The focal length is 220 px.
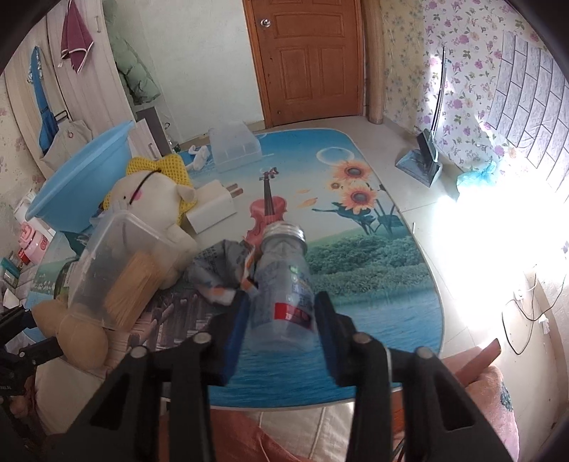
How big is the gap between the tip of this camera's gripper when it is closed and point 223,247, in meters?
0.05

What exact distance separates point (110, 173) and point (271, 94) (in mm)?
1527

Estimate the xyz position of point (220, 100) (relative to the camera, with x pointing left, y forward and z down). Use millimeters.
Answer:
(448, 1317, -1021)

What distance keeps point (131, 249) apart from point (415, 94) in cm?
165.8

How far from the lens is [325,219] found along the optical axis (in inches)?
7.38

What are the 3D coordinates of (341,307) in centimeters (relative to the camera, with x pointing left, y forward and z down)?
(-3.9, 13.5, 4.5)

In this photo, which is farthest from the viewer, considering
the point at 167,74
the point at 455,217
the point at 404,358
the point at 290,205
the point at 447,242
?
the point at 167,74

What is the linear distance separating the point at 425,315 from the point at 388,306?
0.03 metres

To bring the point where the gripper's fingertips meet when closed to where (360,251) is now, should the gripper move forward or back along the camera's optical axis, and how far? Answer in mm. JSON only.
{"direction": "forward", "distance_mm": 32}

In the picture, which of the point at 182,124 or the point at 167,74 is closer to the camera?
the point at 167,74

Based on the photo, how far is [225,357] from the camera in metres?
0.07

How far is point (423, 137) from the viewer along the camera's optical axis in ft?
3.16

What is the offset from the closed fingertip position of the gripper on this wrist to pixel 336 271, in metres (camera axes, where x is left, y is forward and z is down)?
(-0.038, 0.024, -0.014)

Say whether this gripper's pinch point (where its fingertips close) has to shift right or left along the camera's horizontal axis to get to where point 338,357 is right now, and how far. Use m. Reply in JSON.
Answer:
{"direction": "right", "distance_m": 0.019}

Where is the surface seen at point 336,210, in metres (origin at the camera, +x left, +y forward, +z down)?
(-0.050, 0.193, -0.027)

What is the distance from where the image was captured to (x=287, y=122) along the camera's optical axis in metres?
1.58

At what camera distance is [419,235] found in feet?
2.66

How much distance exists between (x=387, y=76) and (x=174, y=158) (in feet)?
5.86

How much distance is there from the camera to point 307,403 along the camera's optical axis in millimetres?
98

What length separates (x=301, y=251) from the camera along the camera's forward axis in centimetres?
13.9

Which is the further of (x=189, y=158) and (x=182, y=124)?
(x=182, y=124)

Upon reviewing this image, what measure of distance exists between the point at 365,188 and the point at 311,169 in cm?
6.6

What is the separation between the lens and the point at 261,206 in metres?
0.21

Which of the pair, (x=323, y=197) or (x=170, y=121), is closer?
(x=323, y=197)

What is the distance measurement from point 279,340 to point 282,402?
0.05 m

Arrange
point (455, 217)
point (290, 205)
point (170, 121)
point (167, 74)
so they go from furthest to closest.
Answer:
1. point (170, 121)
2. point (167, 74)
3. point (455, 217)
4. point (290, 205)

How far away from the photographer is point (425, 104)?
0.98 meters
